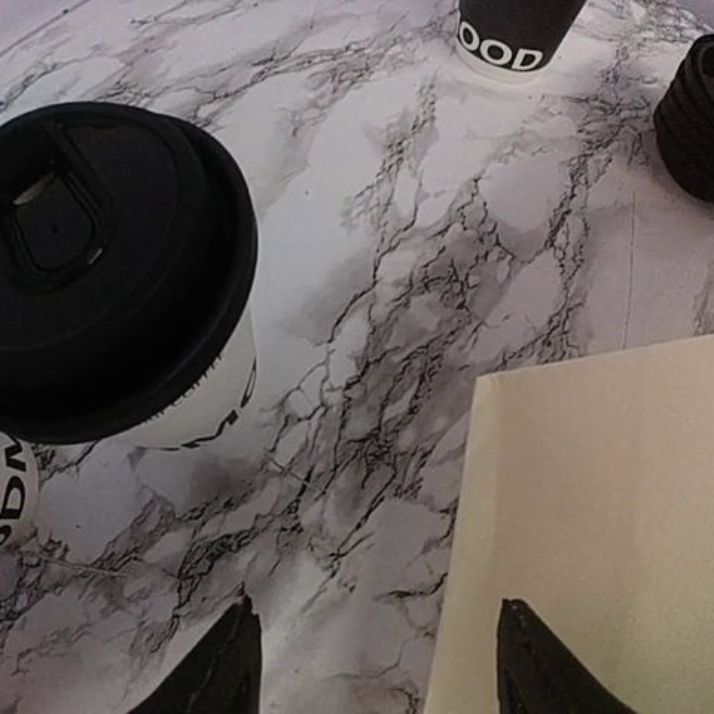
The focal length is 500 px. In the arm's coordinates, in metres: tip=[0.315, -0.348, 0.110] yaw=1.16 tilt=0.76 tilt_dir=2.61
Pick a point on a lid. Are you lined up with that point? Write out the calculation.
Lid: pixel (91, 261)
Spot straight below the gripper: (351, 580)
Gap right in the image ≈ -0.059 m
Gap up in the image ≈ 0.069 m
Image right, in the arm's axes = (cos(yaw), sin(yaw)) = (cos(1.16), sin(1.16)) = (0.399, 0.917)
Image up, in the arm's axes = (-sin(yaw), cos(yaw)) = (-0.917, 0.399)
Move = gap right × image right + gap up × image up = -0.059 × (0.399, 0.917) + 0.069 × (-0.917, 0.399) = (-0.087, -0.027) m
New position = tip + move = (0.315, -0.348) + (-0.087, -0.027) = (0.228, -0.375) m
Distance to move = √((-0.087)² + (-0.027)²) = 0.091 m
Lined up (within 0.02 m)? 0.091 ≥ 0.02, so no
